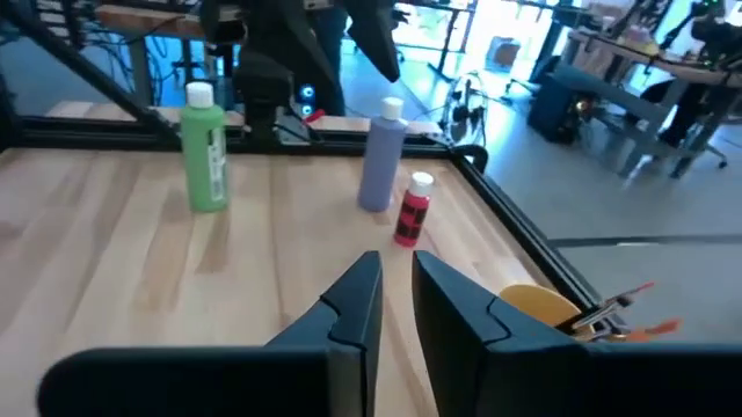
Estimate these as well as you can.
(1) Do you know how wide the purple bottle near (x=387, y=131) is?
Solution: 4.8 cm
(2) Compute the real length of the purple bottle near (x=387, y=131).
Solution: 16.7 cm
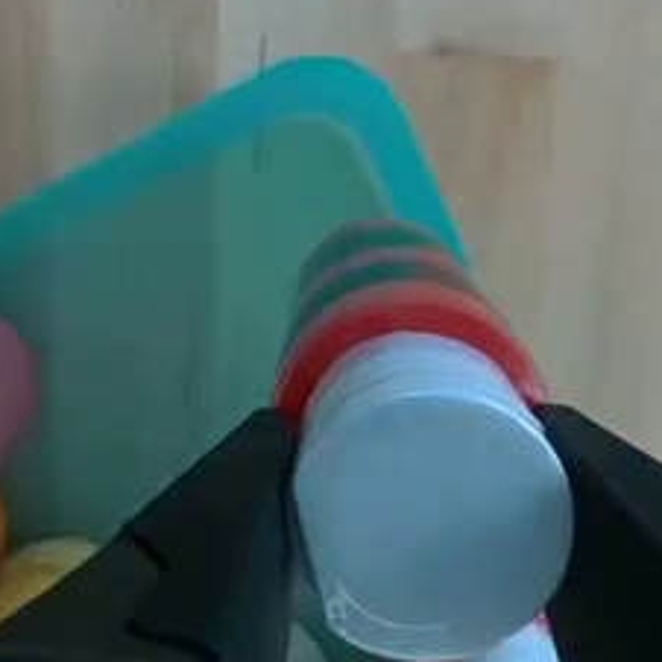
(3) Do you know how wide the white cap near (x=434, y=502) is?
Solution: 2.4 cm
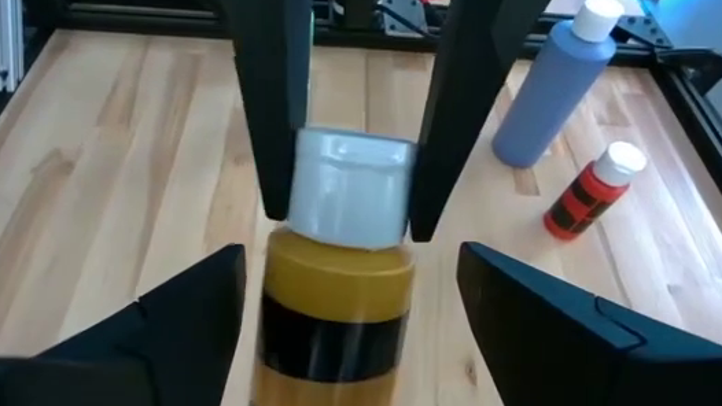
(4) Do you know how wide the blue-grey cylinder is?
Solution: 4.7 cm
